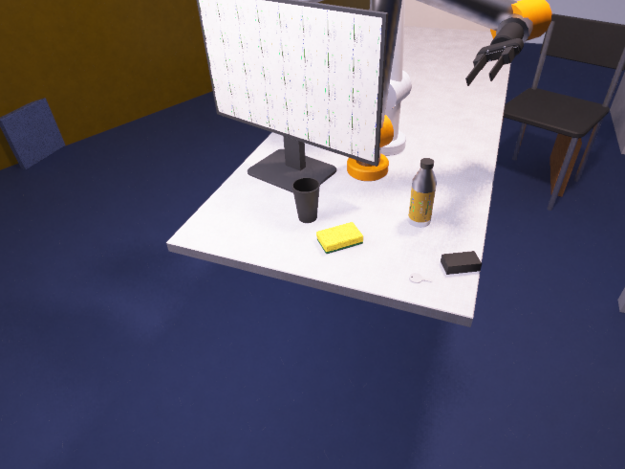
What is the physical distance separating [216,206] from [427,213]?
0.54 metres

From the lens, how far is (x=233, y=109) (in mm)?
1317

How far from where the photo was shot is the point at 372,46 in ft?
3.10

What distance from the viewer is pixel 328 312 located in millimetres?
1969

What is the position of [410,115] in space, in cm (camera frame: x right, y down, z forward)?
(33.8, -41.1, 157.4)

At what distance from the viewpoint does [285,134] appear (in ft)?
4.07

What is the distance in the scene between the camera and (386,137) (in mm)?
1209

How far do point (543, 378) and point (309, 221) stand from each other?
117.4 centimetres

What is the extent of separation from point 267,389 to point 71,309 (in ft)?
3.28

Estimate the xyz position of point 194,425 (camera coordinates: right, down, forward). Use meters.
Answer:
(-0.412, 0.665, 1.593)

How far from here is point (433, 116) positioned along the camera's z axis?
5.123 feet

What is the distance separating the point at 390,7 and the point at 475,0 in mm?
183

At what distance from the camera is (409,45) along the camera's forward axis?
7.084 ft

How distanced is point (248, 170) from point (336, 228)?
0.38 m

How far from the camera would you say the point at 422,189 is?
3.368ft

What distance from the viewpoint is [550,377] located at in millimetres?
1685

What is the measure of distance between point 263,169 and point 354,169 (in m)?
0.26

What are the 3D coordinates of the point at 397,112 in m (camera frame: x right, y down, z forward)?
(0.243, -0.350, 1.309)
